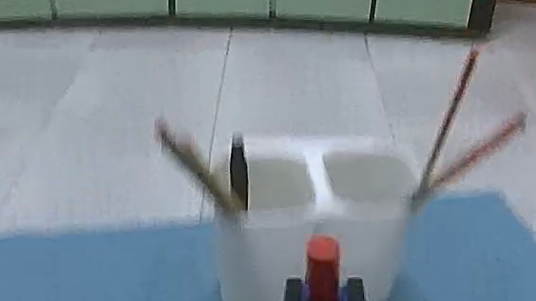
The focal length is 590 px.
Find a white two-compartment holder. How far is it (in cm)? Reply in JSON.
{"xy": [342, 188], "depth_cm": 44.2}
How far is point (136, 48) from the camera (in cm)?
193.7
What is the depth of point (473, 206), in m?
0.60
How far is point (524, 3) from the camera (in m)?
2.69
